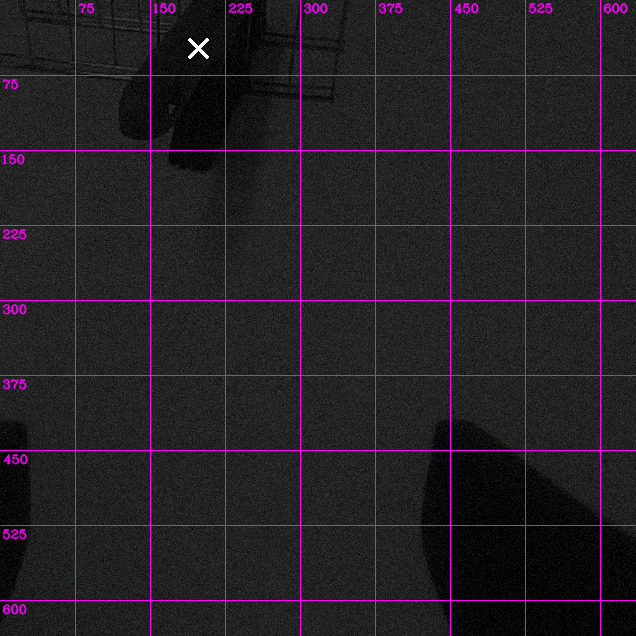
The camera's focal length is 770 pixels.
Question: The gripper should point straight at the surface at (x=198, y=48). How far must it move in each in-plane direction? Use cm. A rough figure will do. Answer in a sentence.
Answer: The in-plane displacement between the gripper axis and the surface at (x=198, y=48) amounts to 1 centimeter left and 3 centimeters up.

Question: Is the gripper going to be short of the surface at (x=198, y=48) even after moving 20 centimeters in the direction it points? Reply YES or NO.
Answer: YES

